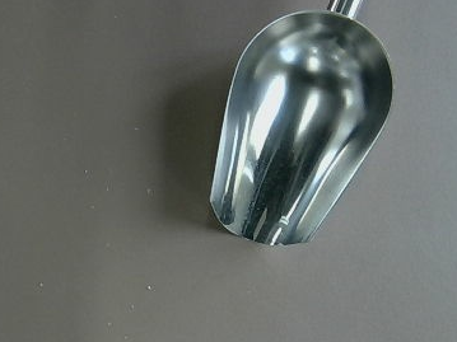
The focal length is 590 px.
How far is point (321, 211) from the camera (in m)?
0.375
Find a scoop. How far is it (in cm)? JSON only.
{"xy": [311, 88], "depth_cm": 38.4}
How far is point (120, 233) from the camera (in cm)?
39.1
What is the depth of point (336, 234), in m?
0.395
